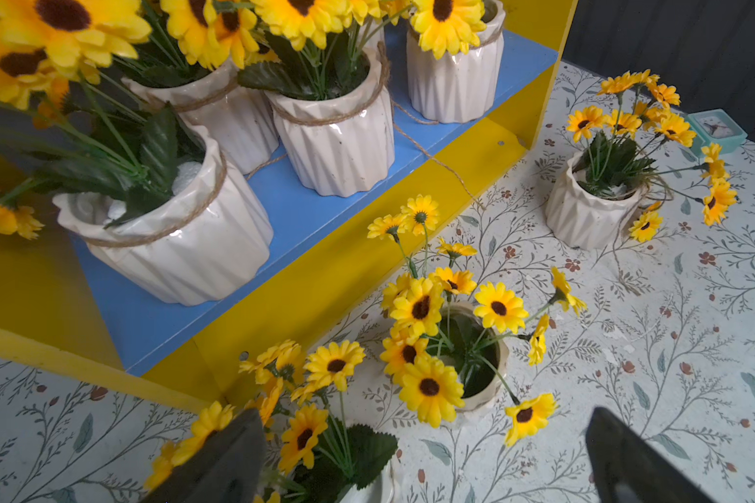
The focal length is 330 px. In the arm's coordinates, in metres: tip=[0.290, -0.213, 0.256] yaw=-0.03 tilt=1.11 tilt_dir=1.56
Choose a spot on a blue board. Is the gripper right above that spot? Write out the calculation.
Blue board: pixel (150, 328)
Where the gripper would land: (432, 476)
Offset right in the image ≈ -0.184 m
Offset up in the image ≈ 0.070 m
Image right, in the arm's axes = (cos(yaw), sin(yaw)) = (cos(-0.03), sin(-0.03)) = (1.000, -0.030)
Image up, in the arm's axes = (-sin(yaw), cos(yaw)) = (0.030, 1.000)
Move = offset right · image right + offset up · image up = -0.184 · (1.000, -0.030) + 0.070 · (0.030, 1.000) = (-0.182, 0.076) m
Goal = tip + move = (0.290, -0.213) + (-0.182, 0.076) = (0.108, -0.137) m
Distance to move = √((-0.182)² + 0.076²) = 0.197 m
Lined up (within 0.02 m)? 0.197 ≥ 0.02, so no
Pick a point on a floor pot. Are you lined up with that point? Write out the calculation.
Floor pot: pixel (192, 250)
Where the gripper would land: (432, 476)
Offset right in the image ≈ -0.134 m
Offset up in the image ≈ 0.091 m
Image right, in the arm's axes = (cos(yaw), sin(yaw)) = (cos(-0.03), sin(-0.03)) = (1.000, -0.030)
Image up, in the arm's axes = (-sin(yaw), cos(yaw)) = (0.030, 1.000)
Move = offset right · image right + offset up · image up = -0.134 · (1.000, -0.030) + 0.091 · (0.030, 1.000) = (-0.131, 0.095) m
Goal = tip + move = (0.290, -0.213) + (-0.131, 0.095) = (0.159, -0.118) m
Distance to move = √((-0.131)² + 0.095²) = 0.162 m
Lined up (within 0.02 m)? 0.162 ≥ 0.02, so no
